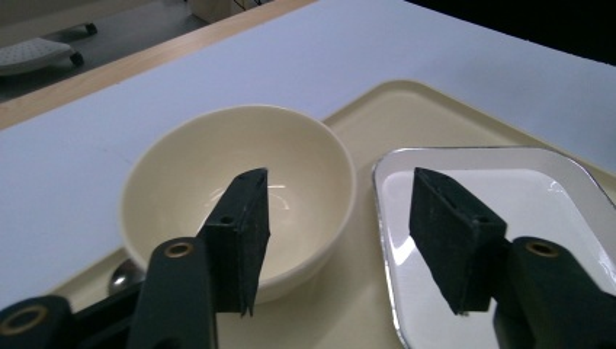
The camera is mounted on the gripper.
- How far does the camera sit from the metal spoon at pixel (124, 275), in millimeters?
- The metal spoon at pixel (124, 275) appears at a camera distance of 177 mm.
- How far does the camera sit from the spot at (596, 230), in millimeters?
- The spot at (596, 230) appears at a camera distance of 207 mm.
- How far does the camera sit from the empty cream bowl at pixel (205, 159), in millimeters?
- The empty cream bowl at pixel (205, 159) appears at a camera distance of 206 mm.
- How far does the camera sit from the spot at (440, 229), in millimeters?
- The spot at (440, 229) appears at a camera distance of 83 mm.
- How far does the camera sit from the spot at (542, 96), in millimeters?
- The spot at (542, 96) appears at a camera distance of 310 mm.
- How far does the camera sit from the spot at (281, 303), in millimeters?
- The spot at (281, 303) appears at a camera distance of 185 mm.
